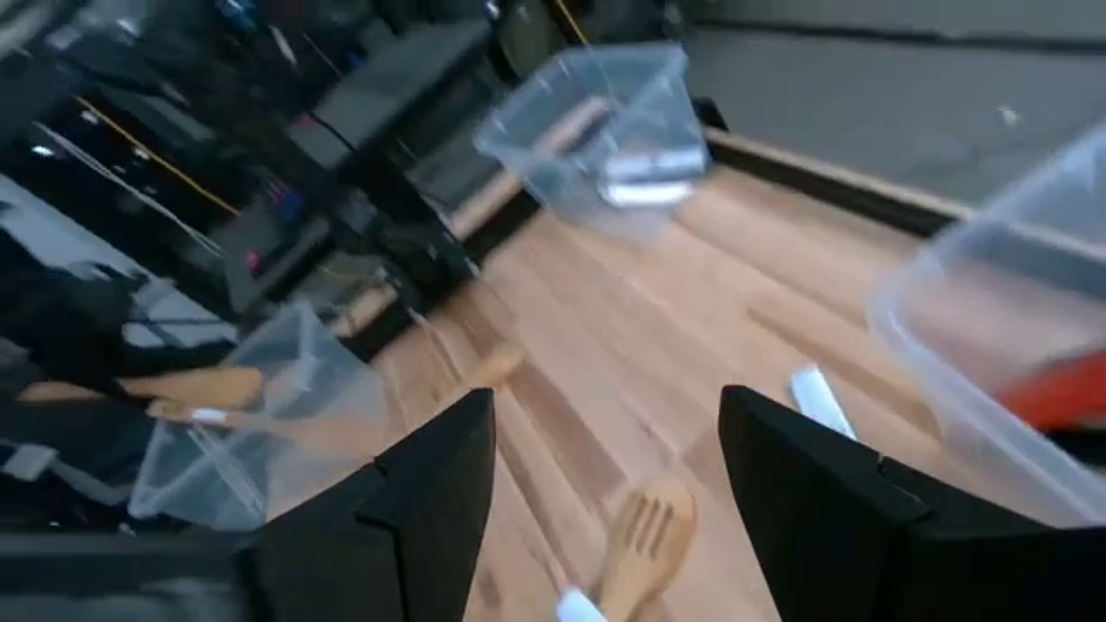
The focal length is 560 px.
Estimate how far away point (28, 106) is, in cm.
49.6
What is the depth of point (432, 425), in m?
0.09
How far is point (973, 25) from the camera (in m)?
1.82
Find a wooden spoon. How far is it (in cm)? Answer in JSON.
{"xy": [654, 526], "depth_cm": 42.8}
